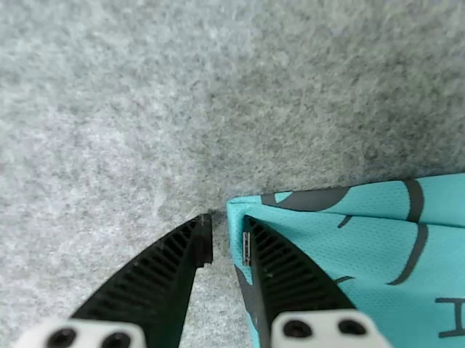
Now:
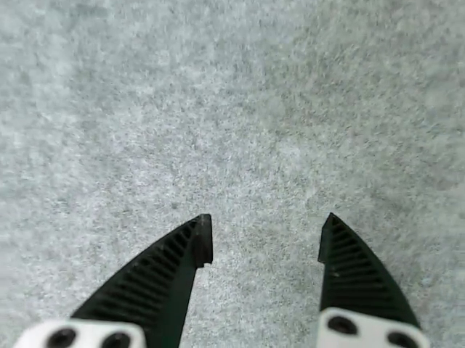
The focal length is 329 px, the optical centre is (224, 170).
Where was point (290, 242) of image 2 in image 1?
hidden
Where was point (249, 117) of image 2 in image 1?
[14, 89]
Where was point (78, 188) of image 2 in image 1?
out of view
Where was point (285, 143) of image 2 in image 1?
[95, 126]
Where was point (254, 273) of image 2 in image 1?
hidden
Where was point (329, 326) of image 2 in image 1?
on the gripper
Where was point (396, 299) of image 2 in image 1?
on the gripper
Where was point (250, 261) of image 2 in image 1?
hidden
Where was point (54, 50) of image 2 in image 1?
out of view
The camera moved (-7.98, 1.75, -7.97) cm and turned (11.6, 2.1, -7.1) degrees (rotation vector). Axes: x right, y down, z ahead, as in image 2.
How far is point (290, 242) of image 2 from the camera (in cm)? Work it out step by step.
Same point in image 1: hidden, so can't triangulate
Depth by eye ≈ 20.4 cm
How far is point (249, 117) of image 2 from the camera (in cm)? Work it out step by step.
Same point in image 1: (14, 89)
Lens distortion: small
Without the rotation = (14, 89) rotated by (-11.6, -2.1, 7.1) degrees = (12, 130)
Shift in x = 12 - 249 = -237 px
Pixels from centre = 12 - 224 = -212 px
Depth = (focal length × move right - pixels from centre × move ahead) / shift = (329 × (-7.98) - (-212) × (-7.97)) / (-237) = (-2625.42 - 1689.64) / (-237) = -4315.06 / (-237) = 18.2 cm
